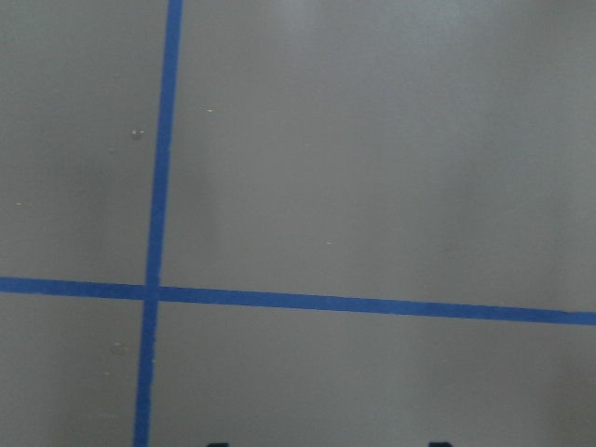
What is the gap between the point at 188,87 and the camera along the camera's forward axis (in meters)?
0.307

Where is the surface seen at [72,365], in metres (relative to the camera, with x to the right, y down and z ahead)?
(-0.151, 0.094, 0.289)

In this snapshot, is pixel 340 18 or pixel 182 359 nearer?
pixel 182 359

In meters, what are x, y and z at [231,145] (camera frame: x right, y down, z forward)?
(-0.047, -0.057, 0.308)

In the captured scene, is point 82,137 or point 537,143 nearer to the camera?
point 82,137

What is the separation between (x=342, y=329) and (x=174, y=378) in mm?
120

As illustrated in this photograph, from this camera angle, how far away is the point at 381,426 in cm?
30.6

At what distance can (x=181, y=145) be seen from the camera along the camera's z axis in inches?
11.99

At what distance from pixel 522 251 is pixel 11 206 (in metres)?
0.365

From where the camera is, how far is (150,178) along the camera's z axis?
0.988ft

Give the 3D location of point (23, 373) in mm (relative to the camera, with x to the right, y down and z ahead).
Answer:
(-182, 99, 286)

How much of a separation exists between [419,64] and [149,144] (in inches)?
8.16

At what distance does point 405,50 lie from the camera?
0.325 m

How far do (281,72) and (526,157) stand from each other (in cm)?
19.6

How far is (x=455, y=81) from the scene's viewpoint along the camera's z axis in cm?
32.8

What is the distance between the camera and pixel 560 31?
1.114ft

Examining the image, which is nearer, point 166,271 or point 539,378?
point 166,271

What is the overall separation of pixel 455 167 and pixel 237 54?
7.13 inches

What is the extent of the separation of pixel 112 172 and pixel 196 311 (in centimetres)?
11.2

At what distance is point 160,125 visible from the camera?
30.4 cm

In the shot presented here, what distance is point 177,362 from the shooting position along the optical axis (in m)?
0.296
